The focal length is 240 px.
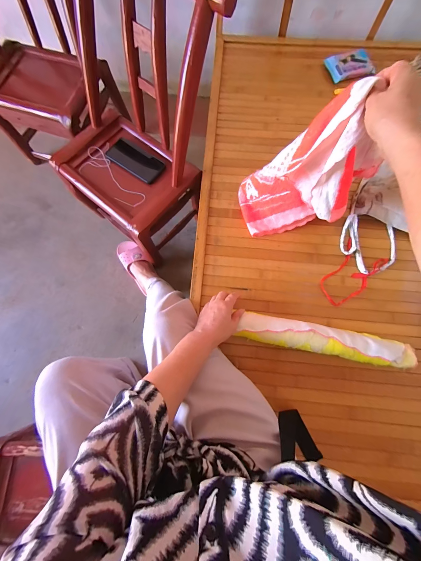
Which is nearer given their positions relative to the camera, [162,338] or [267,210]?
[162,338]

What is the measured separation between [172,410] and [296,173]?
1.544 feet

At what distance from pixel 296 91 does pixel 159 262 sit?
2.272 feet

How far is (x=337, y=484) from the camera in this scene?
20.9 centimetres

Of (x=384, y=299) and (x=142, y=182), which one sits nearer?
(x=384, y=299)

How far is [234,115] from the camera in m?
0.712

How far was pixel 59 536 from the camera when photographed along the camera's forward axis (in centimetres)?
19.6

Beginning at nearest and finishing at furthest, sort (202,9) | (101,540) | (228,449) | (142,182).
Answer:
1. (101,540)
2. (228,449)
3. (202,9)
4. (142,182)

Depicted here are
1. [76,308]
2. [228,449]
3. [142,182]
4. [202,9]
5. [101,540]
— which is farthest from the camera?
[76,308]

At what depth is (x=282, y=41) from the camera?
777mm

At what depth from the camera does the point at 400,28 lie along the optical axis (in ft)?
2.602

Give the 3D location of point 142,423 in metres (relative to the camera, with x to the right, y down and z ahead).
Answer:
(-0.084, 0.176, 0.295)

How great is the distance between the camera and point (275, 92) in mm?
731

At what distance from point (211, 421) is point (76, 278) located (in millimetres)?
775

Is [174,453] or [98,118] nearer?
[174,453]

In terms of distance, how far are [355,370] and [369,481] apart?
0.769 ft

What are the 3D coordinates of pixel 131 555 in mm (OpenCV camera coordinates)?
(-58, 203, 177)

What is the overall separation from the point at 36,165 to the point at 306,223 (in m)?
1.121

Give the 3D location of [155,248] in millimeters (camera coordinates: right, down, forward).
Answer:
(-183, -106, 798)

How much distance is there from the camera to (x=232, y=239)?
614mm

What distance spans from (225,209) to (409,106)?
1.330 ft

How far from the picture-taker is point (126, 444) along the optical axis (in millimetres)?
278

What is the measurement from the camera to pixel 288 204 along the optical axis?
1.786 feet
